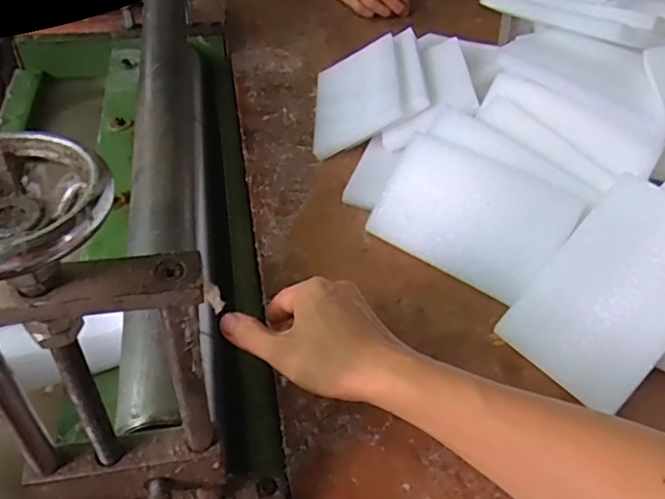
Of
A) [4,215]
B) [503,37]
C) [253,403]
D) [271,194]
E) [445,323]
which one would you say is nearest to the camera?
[4,215]

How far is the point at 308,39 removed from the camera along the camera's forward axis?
0.881 m

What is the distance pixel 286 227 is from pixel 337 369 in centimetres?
25.8

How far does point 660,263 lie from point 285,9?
2.322 feet

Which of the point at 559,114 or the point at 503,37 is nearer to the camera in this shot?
the point at 559,114

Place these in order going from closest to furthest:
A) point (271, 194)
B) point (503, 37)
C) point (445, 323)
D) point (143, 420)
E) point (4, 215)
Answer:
1. point (4, 215)
2. point (143, 420)
3. point (445, 323)
4. point (271, 194)
5. point (503, 37)

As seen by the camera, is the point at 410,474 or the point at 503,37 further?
the point at 503,37

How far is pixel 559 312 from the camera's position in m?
0.480

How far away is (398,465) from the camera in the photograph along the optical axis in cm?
42.8

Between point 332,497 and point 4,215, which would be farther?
point 332,497

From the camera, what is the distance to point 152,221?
437mm

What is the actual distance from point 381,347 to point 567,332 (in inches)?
7.81

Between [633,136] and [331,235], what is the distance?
29.0 cm

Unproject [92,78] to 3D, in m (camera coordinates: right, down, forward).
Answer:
(-0.335, -0.238, 0.817)

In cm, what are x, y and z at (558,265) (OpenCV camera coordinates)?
(19.0, 1.3, 49.3)

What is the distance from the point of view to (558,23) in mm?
587

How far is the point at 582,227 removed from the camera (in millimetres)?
497

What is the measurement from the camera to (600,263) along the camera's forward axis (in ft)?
1.572

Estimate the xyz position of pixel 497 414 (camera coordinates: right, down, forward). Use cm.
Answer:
(8.9, 8.9, 31.6)

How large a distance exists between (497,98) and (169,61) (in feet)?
1.087

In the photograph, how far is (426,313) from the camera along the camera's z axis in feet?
1.730

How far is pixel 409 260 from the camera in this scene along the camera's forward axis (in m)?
0.567

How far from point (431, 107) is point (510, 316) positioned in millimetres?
255
